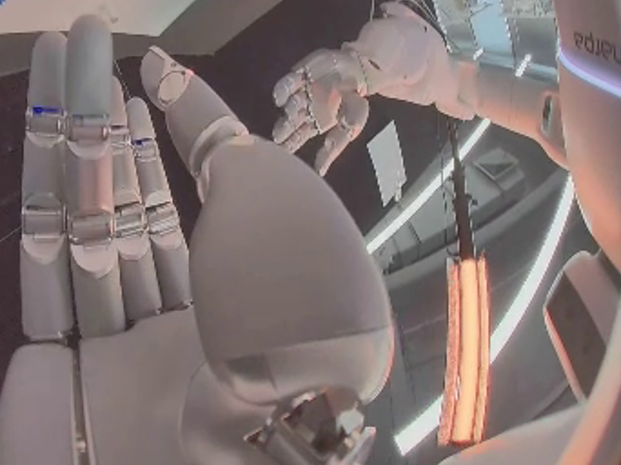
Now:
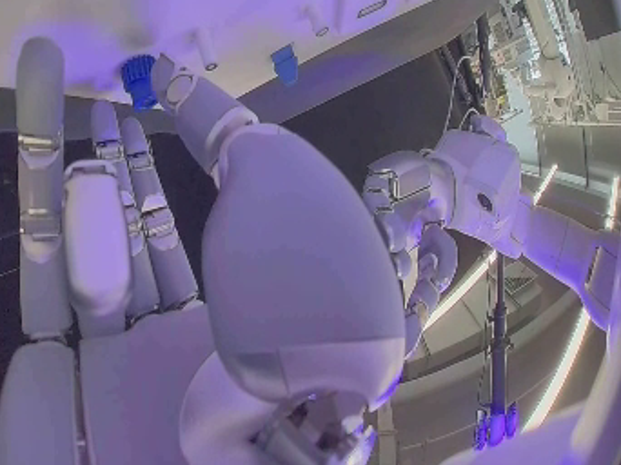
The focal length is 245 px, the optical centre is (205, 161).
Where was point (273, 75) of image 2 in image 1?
out of view
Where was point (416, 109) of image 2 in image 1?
[351, 1]
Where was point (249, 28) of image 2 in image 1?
out of view
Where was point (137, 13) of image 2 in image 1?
out of view
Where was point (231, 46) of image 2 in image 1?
out of view
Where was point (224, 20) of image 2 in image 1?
out of view
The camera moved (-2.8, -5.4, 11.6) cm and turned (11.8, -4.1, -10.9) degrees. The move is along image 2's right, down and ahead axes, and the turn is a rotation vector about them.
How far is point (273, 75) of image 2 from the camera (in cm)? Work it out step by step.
In image 1: out of view, so can't triangulate
Depth by eye: about 25.4 cm
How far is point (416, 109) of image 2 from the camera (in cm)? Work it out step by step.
In image 1: (351, 1)
Lens distortion: too large to triangulate
Depth by eye: about 49.9 cm
